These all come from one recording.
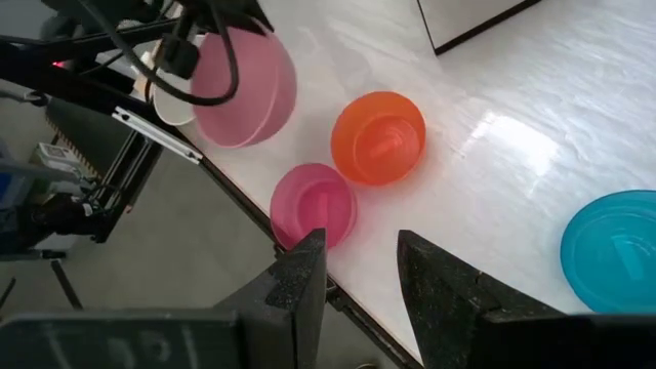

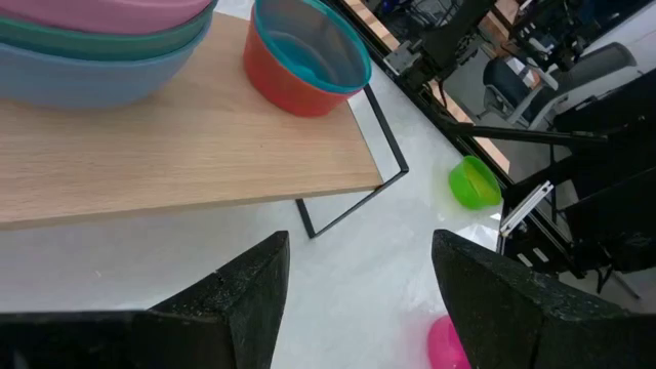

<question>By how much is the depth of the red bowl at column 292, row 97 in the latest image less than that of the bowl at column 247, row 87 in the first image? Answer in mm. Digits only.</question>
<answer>142</answer>
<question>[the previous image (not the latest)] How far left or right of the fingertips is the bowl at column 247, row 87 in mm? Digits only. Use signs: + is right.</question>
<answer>-118</answer>
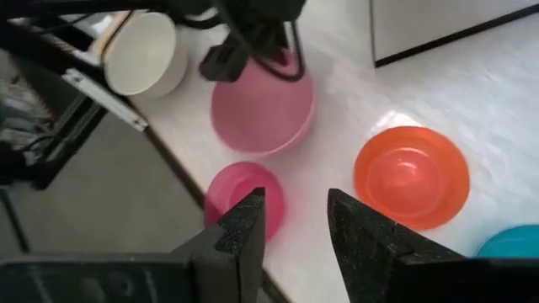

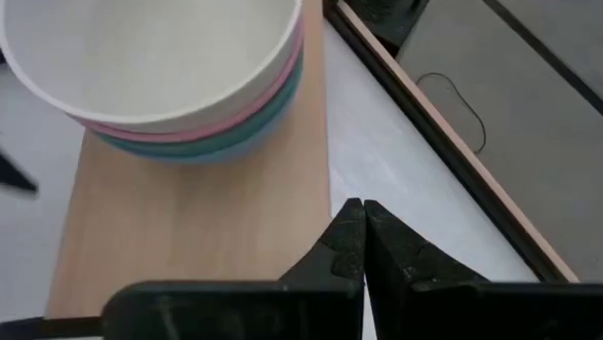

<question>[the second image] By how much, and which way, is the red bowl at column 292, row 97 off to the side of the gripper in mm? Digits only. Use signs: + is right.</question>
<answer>-43</answer>
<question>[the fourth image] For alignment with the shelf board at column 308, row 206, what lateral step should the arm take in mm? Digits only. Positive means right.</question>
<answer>-29</answer>
